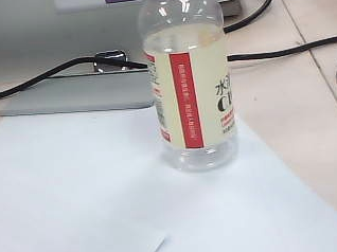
Tell me the distance from the viewpoint to the bottle at pixel (183, 45). (Unit: cm)

34.3 cm.

Tell me the distance from the viewpoint to the point at (84, 163). (Unit: cm)

43.8 cm.

Tell me the distance from the viewpoint to the point at (207, 97). (Unit: cm)

36.3 cm.

Tell me the distance from the viewpoint to the point at (2, 212). (Unit: cm)

39.6 cm.

Tell me the distance from the viewpoint to the point at (231, 149). (Unit: cm)

39.9 cm.

Tell me the distance from the viewpoint to the point at (71, 102). (Unit: cm)

54.1 cm.

the depth at the point at (253, 102)? (Unit: cm)

48.2 cm.

How far off is the point at (195, 226) from whoever took this picture? (Unit: cm)

34.2 cm.

